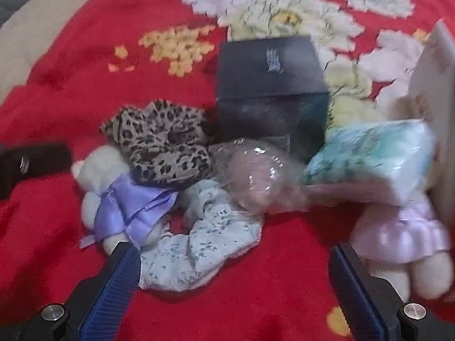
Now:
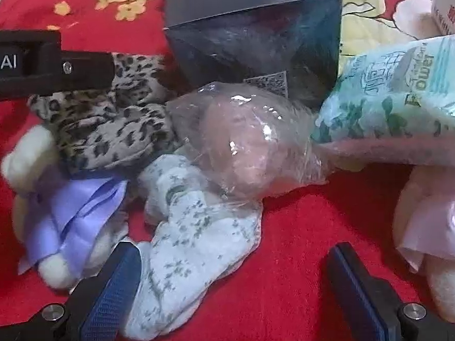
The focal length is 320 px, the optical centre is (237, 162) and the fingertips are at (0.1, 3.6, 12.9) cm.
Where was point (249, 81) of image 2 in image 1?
[264, 139]
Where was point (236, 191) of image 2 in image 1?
[248, 206]
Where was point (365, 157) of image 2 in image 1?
[332, 195]
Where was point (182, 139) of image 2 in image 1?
[218, 170]
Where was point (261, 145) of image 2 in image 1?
[268, 180]
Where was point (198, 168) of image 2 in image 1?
[225, 190]
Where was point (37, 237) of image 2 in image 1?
[106, 221]
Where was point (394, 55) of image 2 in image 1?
[360, 131]
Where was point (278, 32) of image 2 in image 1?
[287, 111]
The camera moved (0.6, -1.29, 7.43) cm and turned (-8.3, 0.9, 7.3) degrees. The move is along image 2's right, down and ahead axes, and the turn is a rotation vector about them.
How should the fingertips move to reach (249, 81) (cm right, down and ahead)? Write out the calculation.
Match in image 1: (264, 139)
Lens distortion: small
Without the rotation = (264, 139) rotated by (8.3, -0.9, -7.3) degrees = (253, 89)
Shift in y = 89 - 81 = 8 px, too small to triangulate
Estimated depth ≈ 14.1 cm
Right of the camera = (x - centre x) × depth / focal length = (249 - 237) × 14.1 / 320 = 0.5 cm
Down from the camera = (y - centre y) × depth / focal length = (81 - 162) × 14.1 / 320 = -3.6 cm
Offset = (right, down, depth) - fingertips = (0.5, -3.6, 14.1) - (0.1, 3.6, 12.9) = (0.4, -7.2, 1.2) cm
Between the fingers? no
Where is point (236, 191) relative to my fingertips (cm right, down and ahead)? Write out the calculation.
Match in image 1: (248, 206)
Lens distortion: small
Without the rotation = (248, 206) rotated by (8.3, -0.9, -7.3) degrees = (245, 158)
Shift in y = 158 - 191 = -33 px
Pixels from centre = 158 - 162 = -4 px
Depth = (focal length × move down - pixels from centre × move ahead) / shift = (320 × (-1.29) - (-4) × 7.43) / (-33) = (-412.8 - (-29.72)) / (-33) = -383.08 / (-33) = 11.6 cm
Right of the camera = (x - centre x) × depth / focal length = (236 - 237) × 11.6 / 320 = 0.0 cm
Down from the camera = (y - centre y) × depth / focal length = (191 - 162) × 11.6 / 320 = 1.1 cm
Offset = (right, down, depth) - fingertips = (0.0, 1.1, 11.6) - (0.1, 3.6, 12.9) = (-0.1, -2.5, -1.3) cm
Between the fingers? no
